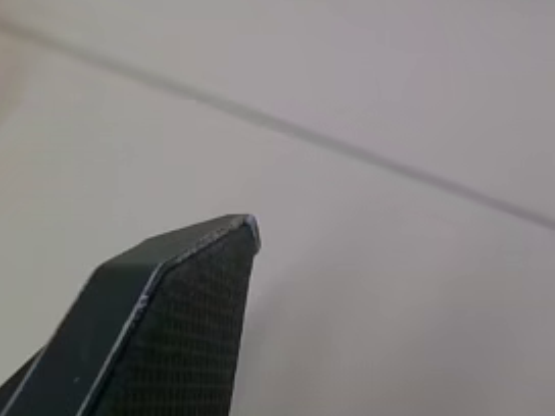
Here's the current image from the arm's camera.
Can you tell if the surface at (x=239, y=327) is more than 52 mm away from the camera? Yep.
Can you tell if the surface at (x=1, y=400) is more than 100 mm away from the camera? Nope.
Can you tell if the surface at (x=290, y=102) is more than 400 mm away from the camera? Nope.
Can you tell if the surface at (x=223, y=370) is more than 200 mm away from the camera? Nope.
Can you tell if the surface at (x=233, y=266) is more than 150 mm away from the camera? Nope.
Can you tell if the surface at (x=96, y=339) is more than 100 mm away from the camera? Nope.
